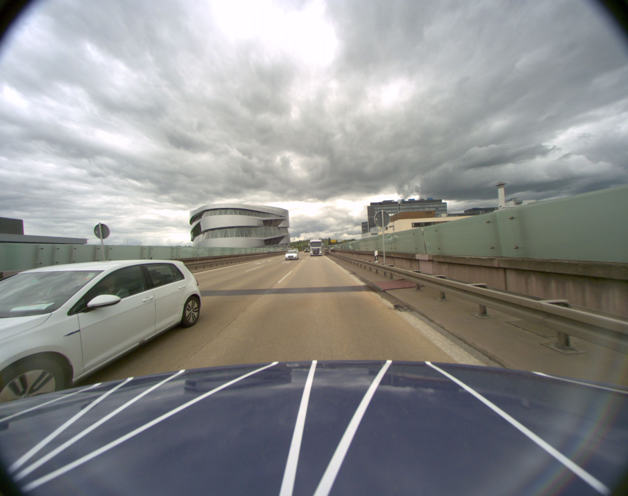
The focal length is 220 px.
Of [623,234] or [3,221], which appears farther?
[3,221]

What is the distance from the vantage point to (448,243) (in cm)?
668

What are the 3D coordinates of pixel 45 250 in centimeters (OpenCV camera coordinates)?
(-1106, -2, 905)

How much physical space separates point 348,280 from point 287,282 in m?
2.98

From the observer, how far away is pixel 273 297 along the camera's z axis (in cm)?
779

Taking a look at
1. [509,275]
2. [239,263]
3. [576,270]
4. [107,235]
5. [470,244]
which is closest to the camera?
[576,270]

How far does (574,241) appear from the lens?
341 cm

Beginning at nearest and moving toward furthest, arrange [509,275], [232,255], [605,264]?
[605,264], [509,275], [232,255]

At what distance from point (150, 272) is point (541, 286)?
690cm

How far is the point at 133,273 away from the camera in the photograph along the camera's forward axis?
3515 millimetres

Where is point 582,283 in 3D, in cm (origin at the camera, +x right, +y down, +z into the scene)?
(390, 48, 322)

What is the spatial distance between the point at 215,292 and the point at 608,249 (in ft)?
33.4

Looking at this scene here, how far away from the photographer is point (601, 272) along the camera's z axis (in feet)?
10.2

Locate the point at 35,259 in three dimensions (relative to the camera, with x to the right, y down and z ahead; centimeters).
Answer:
(-1112, 34, 877)

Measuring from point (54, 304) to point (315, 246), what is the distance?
41.4 metres

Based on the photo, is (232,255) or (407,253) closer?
(407,253)

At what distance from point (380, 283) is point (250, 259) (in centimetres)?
3000

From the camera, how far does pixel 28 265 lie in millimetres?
8564

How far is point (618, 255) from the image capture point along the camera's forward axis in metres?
2.91

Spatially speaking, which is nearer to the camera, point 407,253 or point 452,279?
point 452,279

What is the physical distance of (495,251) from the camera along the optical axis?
16.4ft

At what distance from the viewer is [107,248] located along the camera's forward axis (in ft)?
38.6

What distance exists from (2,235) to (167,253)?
6354 centimetres
